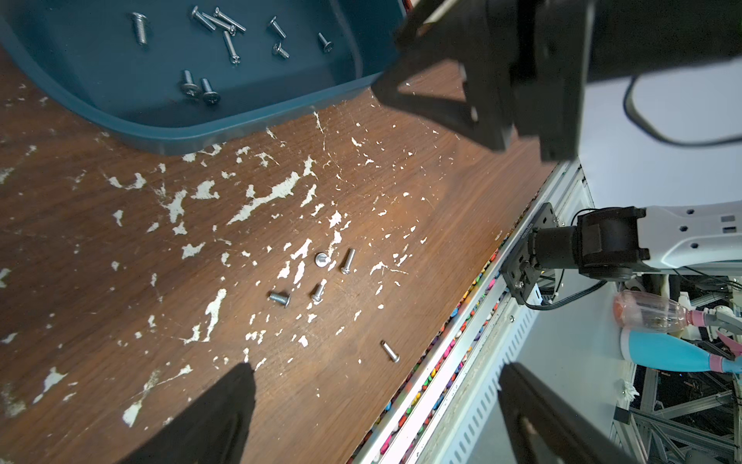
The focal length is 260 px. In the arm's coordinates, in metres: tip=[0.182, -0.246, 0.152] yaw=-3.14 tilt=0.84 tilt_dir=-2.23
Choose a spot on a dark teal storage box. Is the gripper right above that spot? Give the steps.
Dark teal storage box: pixel (70, 42)
Where the gripper would land: (276, 321)
Offset right in the picture ≈ -0.130 m
Offset up in the picture ≈ 0.163 m
Picture right, in the arm's axes = (cos(yaw), sin(yaw)) = (cos(-3.14), sin(-3.14)) = (-1.000, -0.002)
Picture up, in the arm's axes = (-sin(yaw), cos(yaw)) = (0.002, -1.000)
Move = offset right · picture right + offset up · picture up = -0.130 · (-1.000, -0.002) + 0.163 · (0.002, -1.000) = (0.130, -0.163) m
Goal = tip + move = (0.182, -0.246) + (0.130, -0.163) = (0.312, -0.409) m
Distance to move = √(0.130² + (-0.163)²) = 0.208 m
Lined up (within 0.02 m)? 0.208 ≥ 0.02, so no
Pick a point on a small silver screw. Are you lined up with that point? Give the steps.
Small silver screw: pixel (282, 298)
Where the gripper would land: (276, 321)
Offset right in the picture ≈ 0.002 m
Offset up in the picture ≈ 0.017 m
Picture right, in the arm's axes = (cos(yaw), sin(yaw)) = (cos(-3.14), sin(-3.14)) = (-1.000, -0.002)
Picture up, in the arm's axes = (-sin(yaw), cos(yaw)) = (0.002, -1.000)
Move = offset right · picture right + offset up · picture up = 0.002 · (-1.000, -0.002) + 0.017 · (0.002, -1.000) = (-0.002, -0.017) m
Goal = tip + move = (0.182, -0.246) + (-0.002, -0.017) = (0.180, -0.263) m
Distance to move = √((-0.002)² + (-0.017)²) = 0.017 m
Lined up (within 0.02 m)? 0.017 < 0.02, so yes
